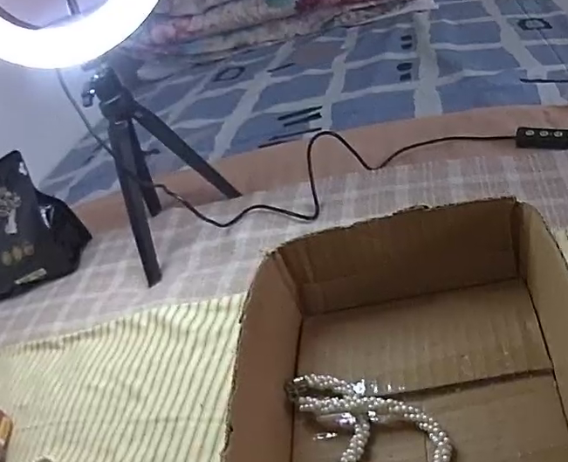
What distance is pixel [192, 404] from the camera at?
13.5 inches.
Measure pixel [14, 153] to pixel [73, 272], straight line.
5.9 inches.
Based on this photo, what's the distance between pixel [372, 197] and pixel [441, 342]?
7.7 inches.
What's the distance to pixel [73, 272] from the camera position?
22.7 inches.
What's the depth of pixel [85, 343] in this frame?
17.8 inches.
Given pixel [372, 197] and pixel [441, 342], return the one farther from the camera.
Pixel [372, 197].
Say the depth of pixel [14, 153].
20.7 inches.
